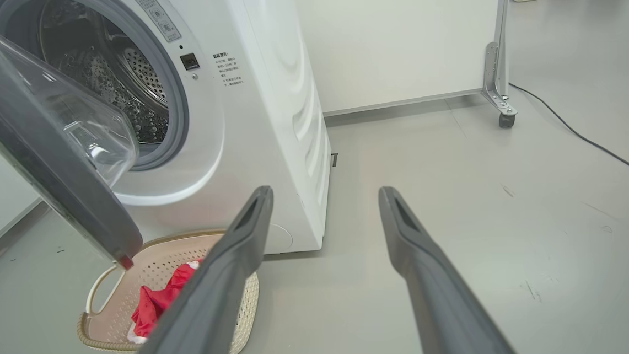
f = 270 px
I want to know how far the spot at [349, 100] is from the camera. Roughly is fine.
approximately 1104mm
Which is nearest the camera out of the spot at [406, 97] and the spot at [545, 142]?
the spot at [545, 142]
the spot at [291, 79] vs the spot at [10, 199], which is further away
the spot at [10, 199]
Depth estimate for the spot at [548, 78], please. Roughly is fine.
approximately 1098mm
